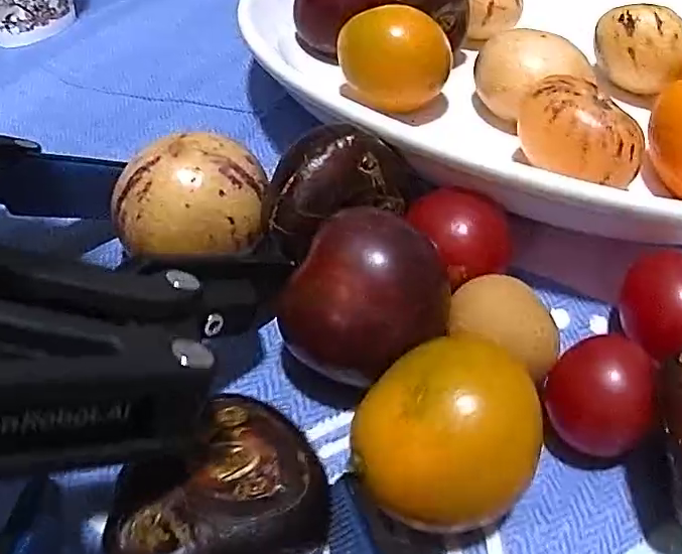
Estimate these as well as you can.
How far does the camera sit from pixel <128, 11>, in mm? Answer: 327 mm.
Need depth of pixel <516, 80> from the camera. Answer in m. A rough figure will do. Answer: 0.19 m.
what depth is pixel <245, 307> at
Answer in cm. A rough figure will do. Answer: 13 cm.
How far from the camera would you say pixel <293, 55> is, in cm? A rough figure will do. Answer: 23 cm.
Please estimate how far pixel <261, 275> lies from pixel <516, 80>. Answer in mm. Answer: 113 mm.
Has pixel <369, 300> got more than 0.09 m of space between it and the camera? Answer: Yes.
